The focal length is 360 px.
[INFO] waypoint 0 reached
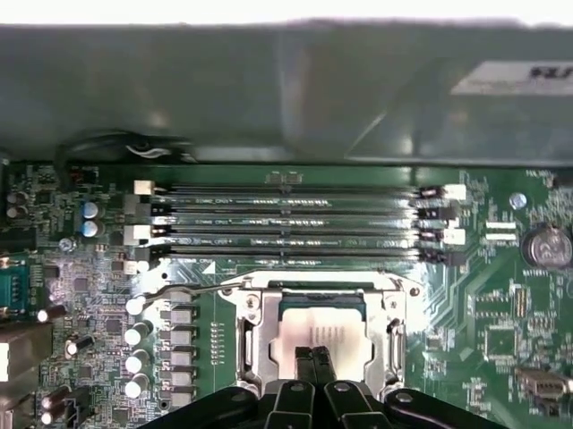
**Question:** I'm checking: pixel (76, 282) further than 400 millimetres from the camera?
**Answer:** No.

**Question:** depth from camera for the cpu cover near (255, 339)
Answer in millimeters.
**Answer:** Roughly 172 millimetres.

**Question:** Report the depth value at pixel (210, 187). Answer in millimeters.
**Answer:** Roughly 177 millimetres.

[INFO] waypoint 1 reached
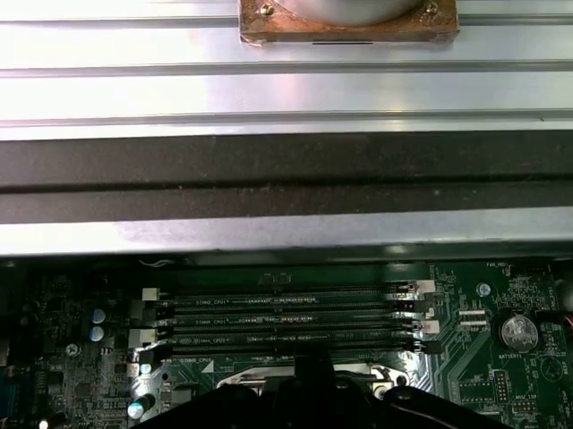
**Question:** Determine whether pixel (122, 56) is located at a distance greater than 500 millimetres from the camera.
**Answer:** No.

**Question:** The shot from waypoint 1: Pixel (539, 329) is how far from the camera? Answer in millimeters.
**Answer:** Roughly 196 millimetres.

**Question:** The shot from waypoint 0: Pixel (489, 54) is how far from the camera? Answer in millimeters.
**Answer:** Roughly 63 millimetres.

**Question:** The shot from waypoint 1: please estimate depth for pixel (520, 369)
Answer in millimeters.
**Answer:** Roughly 192 millimetres.

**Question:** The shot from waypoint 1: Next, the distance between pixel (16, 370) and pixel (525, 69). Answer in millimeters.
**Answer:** Roughly 375 millimetres.

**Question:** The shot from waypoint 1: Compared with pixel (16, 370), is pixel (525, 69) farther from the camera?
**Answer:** Yes.

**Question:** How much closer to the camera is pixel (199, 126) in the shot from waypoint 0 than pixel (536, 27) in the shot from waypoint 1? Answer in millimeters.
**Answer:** 136 millimetres.

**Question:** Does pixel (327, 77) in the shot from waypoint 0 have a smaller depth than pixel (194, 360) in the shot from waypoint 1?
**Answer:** Yes.

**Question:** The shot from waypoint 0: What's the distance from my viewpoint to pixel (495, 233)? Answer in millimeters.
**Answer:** Roughly 179 millimetres.

